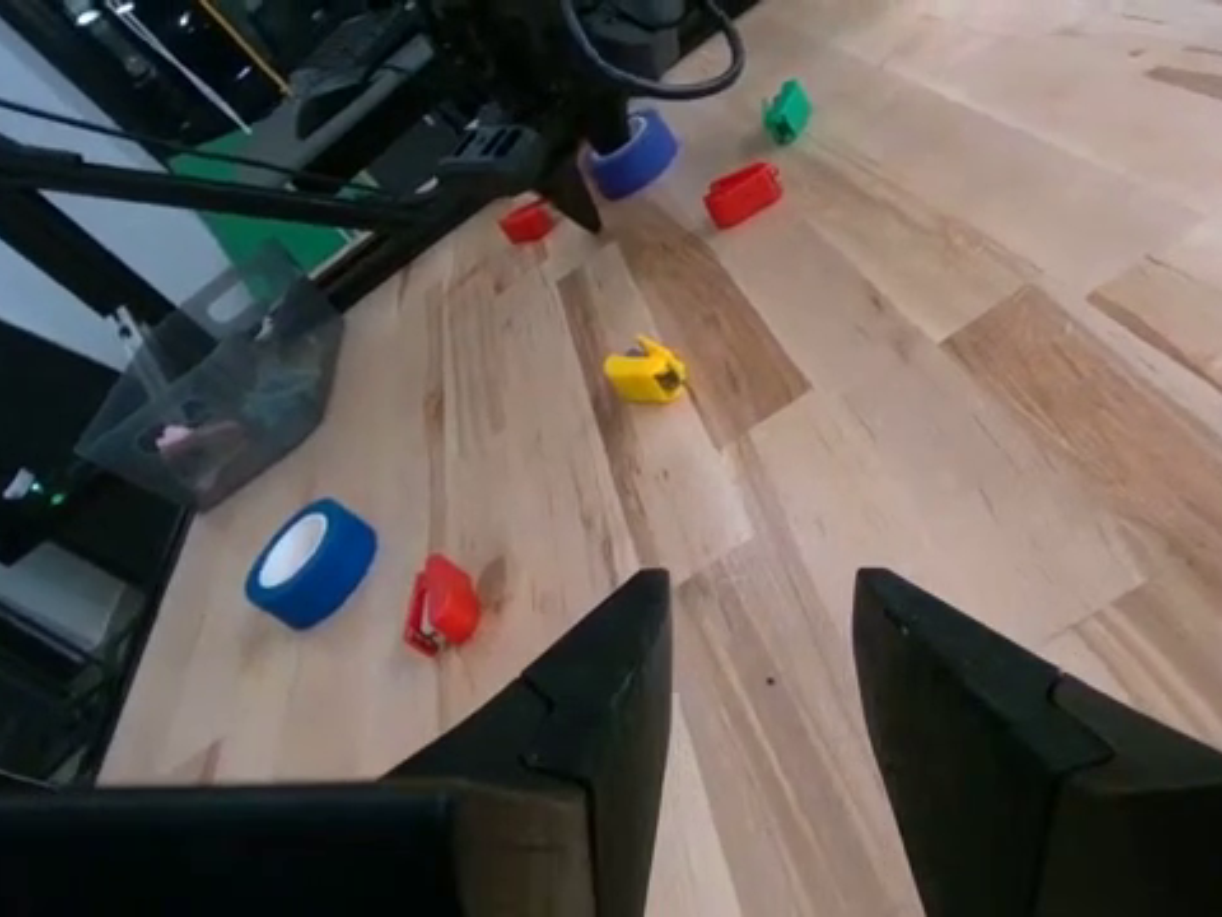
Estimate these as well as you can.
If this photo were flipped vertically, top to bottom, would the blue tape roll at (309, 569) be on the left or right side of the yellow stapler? left
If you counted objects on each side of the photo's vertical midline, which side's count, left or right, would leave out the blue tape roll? right
